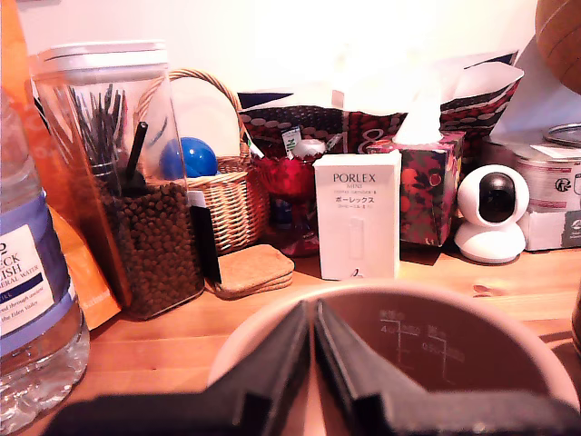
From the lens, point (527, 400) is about 55 millimeters away.
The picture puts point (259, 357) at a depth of 93 millimeters.
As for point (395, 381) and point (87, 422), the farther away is point (395, 381).
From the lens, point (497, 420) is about 52 millimeters away.
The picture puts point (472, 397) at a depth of 56 millimeters.
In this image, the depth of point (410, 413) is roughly 53 millimeters.
